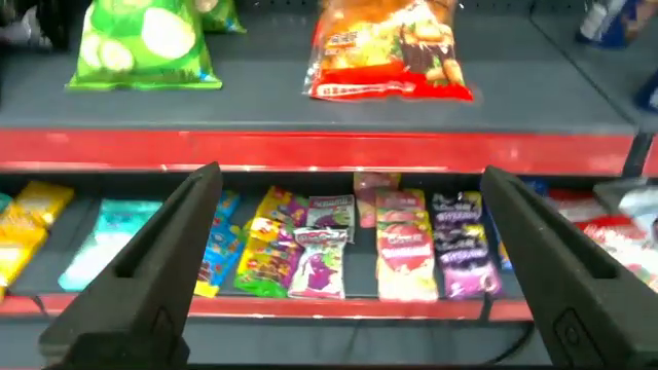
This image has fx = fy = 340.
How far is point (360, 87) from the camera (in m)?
0.36
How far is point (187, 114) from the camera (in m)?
0.34
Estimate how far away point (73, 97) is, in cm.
36.6
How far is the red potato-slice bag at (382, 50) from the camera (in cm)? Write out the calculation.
Actual size ≈ 15.3 cm
Edge pixels: (312, 50), (454, 50)
Size in the image = 454 - 312 = 142 px
Distance from the camera = focal length * actual size / size in the image = 340 * 15.3 / 142 = 36.6 cm
